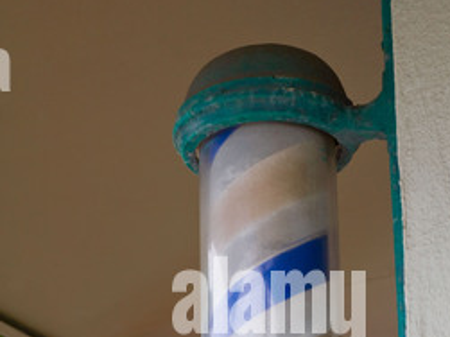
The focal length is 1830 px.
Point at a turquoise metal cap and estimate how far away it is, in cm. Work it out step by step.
Pixel: (271, 99)
Opposite edges: (187, 97), (382, 113)
Size in the image = sqrt((382 - 187)^2 + (113 - 97)^2) = 196 px
Real size ≈ 21.7 cm
Depth = focal length * real size / size in the image = 1830 * 21.7 / 196 = 202.6 cm
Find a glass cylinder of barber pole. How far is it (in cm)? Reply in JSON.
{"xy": [271, 316], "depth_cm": 195.6}
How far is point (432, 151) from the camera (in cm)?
180.5
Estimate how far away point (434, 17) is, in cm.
183.8
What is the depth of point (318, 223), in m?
2.01
